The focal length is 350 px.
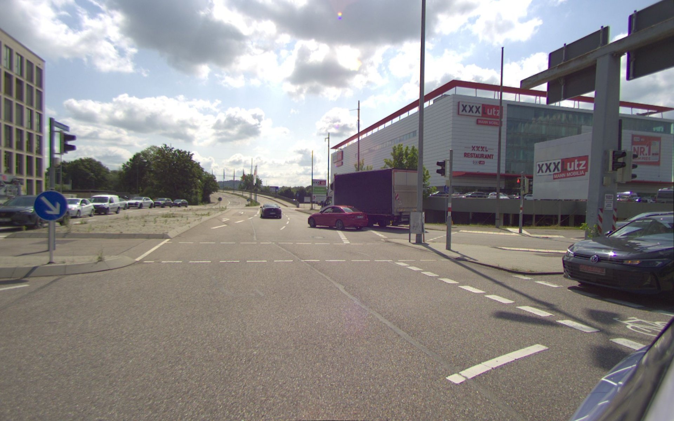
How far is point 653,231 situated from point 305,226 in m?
17.8

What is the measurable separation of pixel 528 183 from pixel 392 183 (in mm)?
7813

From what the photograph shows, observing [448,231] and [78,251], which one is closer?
[78,251]

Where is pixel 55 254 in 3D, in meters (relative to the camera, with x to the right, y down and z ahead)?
(-7.30, 1.21, 9.20)

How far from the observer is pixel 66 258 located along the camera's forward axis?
8682 mm

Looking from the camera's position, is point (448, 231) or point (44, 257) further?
point (448, 231)

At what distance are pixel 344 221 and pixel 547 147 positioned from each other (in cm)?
1723

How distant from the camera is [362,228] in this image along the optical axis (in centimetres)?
2130

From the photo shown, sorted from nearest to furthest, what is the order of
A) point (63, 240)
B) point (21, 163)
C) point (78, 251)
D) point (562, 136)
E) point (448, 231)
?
point (78, 251)
point (63, 240)
point (448, 231)
point (562, 136)
point (21, 163)

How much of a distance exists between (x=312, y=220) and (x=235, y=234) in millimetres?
7018

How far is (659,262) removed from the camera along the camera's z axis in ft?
18.4

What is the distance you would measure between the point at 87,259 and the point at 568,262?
33.3 feet

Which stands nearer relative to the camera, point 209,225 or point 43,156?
point 209,225

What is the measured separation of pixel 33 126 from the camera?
5484 centimetres

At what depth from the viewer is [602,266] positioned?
6143 mm

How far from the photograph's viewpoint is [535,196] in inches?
1068

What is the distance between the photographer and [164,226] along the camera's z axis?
17.3m

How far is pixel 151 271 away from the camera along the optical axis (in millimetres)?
7465

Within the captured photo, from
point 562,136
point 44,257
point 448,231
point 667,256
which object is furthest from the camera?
point 562,136

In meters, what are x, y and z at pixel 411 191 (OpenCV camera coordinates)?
(4.97, -0.91, 21.99)

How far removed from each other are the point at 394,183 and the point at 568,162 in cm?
1303

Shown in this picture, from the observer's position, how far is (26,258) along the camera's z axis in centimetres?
833

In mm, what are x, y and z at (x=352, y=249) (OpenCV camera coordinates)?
(682, 1427, 12030)
